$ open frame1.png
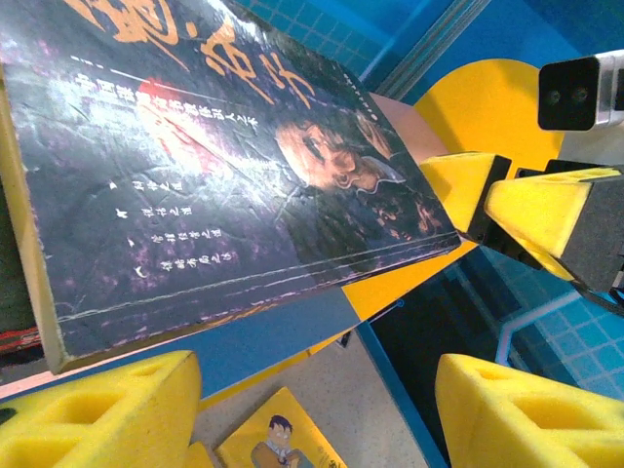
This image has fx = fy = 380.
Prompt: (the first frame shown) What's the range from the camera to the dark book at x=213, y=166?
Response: 11.8cm

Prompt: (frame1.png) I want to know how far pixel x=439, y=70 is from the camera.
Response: 72.2cm

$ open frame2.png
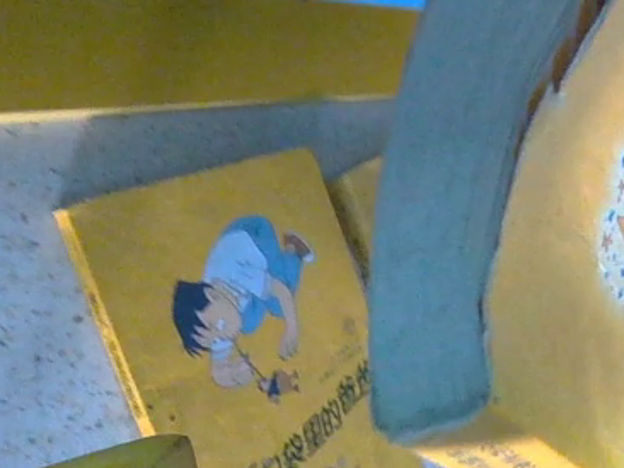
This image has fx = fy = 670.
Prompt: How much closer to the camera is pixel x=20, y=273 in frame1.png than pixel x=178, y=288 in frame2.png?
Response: 23.9cm

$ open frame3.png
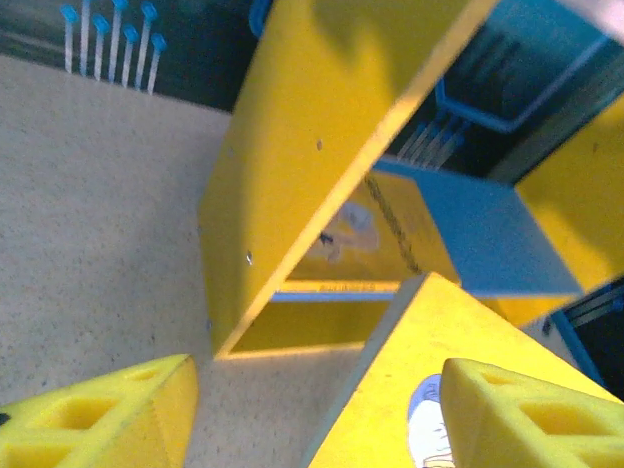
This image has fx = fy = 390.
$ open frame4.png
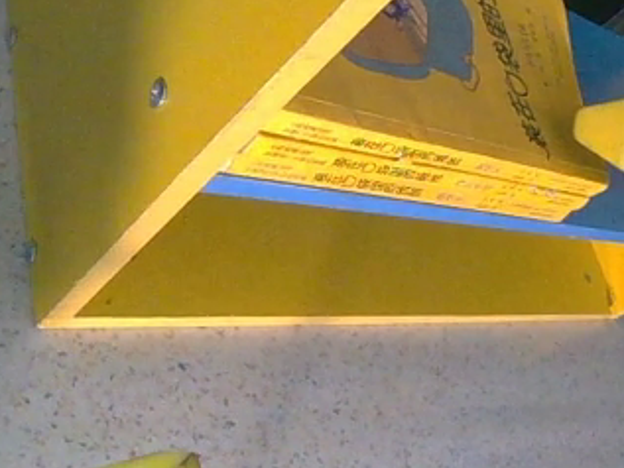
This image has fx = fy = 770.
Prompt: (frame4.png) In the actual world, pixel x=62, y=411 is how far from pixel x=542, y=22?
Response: 30.2cm

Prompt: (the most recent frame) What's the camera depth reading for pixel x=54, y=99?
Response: 37.8cm

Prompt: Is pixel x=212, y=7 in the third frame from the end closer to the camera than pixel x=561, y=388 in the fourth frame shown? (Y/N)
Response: Y

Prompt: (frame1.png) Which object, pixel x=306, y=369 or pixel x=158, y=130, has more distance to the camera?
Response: pixel x=306, y=369

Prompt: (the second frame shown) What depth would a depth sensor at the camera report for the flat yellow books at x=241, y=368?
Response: 33.4cm

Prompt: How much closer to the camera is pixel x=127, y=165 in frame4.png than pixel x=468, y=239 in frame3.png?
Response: 18.7cm

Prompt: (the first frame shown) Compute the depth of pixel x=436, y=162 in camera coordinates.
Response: 25.0cm

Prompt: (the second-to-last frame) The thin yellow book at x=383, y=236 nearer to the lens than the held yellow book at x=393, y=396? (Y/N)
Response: N

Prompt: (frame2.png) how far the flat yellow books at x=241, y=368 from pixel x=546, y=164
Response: 27.2cm

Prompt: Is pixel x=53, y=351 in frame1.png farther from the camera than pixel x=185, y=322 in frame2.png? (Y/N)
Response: N

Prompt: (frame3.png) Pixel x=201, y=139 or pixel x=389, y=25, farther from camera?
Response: pixel x=201, y=139

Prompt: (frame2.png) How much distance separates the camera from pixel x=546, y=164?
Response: 8.1cm

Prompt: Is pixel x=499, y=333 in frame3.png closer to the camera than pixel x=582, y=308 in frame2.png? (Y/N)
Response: N

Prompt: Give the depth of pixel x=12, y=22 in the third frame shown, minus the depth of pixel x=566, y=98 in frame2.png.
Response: 41.8cm

